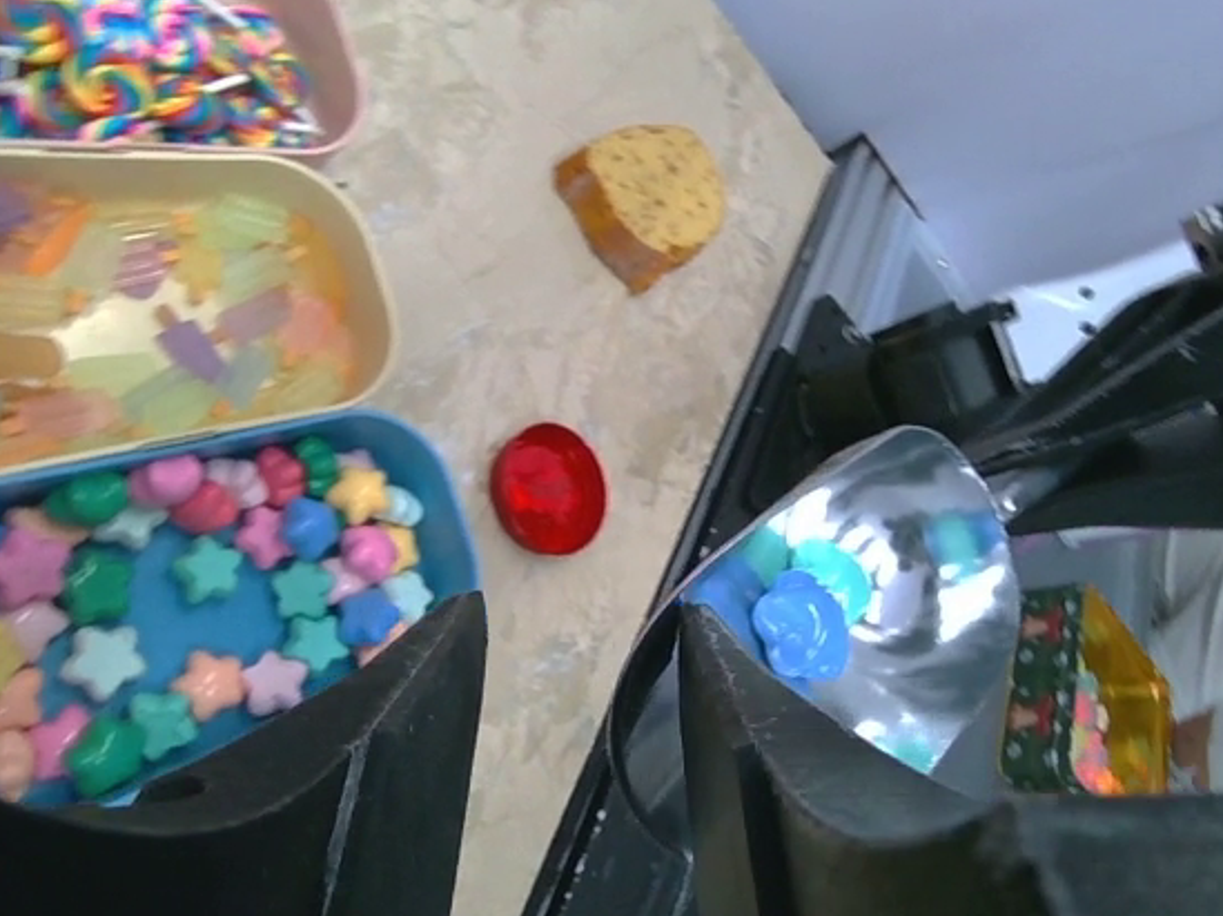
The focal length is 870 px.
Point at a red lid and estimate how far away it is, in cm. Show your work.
Pixel: (546, 475)
Edge pixels: (548, 424), (548, 553)
Size in the image = 553 − 424 = 129 px
Real size ≈ 6.4 cm
Depth = focal length × real size ÷ size in the image = 870 × 6.4 ÷ 129 = 43.2 cm
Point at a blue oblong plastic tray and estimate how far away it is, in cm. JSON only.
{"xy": [239, 625], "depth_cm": 31.6}
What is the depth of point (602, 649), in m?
0.435
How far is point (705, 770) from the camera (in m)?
0.096
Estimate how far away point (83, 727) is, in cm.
26.9
